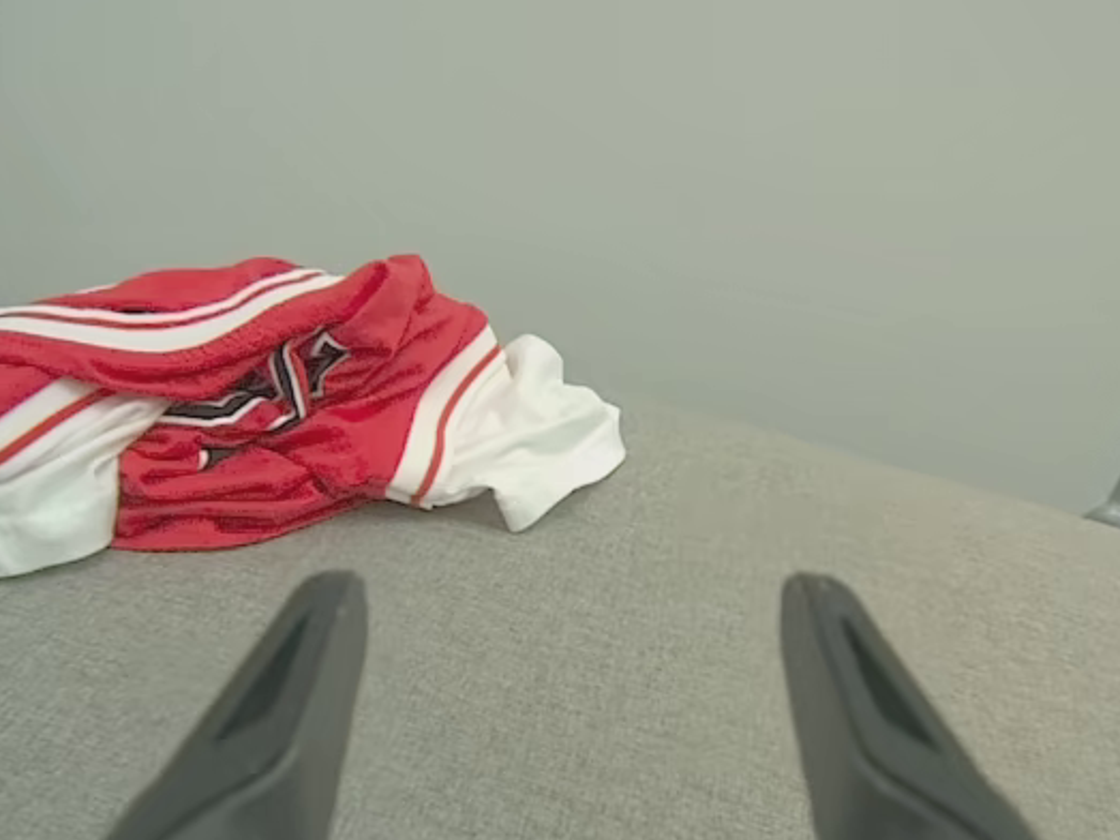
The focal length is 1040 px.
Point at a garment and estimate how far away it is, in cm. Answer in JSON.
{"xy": [172, 410], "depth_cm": 33.5}
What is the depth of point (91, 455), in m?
0.31
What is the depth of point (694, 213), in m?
0.71
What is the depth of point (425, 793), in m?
0.26
